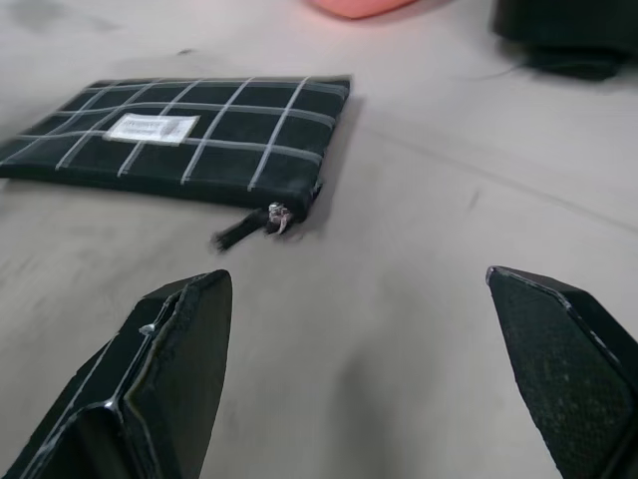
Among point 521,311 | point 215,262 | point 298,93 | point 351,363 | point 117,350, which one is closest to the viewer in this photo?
point 117,350

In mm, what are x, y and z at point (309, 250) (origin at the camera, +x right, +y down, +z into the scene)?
(-2, 6, 193)

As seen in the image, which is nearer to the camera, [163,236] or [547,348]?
[547,348]

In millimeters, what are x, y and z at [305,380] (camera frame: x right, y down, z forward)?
(-3, 52, 144)

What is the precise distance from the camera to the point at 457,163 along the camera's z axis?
0.755 feet

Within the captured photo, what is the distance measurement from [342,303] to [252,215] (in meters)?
0.07

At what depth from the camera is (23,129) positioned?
0.28 meters

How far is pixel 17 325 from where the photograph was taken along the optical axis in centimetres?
18.2

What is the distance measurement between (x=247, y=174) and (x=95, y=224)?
94 millimetres

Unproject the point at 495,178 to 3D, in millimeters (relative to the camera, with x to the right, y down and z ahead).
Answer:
(102, -34, 219)

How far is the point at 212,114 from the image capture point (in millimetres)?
255

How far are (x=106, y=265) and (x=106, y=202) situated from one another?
5.2cm

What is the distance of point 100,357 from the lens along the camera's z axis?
0.198ft

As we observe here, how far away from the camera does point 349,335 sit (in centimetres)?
15.7

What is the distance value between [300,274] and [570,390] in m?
0.12

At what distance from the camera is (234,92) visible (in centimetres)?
27.1

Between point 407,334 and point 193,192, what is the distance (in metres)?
0.14

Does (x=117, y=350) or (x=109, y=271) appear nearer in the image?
(x=117, y=350)

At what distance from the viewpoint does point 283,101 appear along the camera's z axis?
10.16 inches

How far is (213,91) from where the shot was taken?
0.28 m

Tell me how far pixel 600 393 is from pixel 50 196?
28.3 cm

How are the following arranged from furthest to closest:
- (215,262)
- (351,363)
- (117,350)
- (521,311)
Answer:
(215,262)
(351,363)
(521,311)
(117,350)

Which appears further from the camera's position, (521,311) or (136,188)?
(136,188)
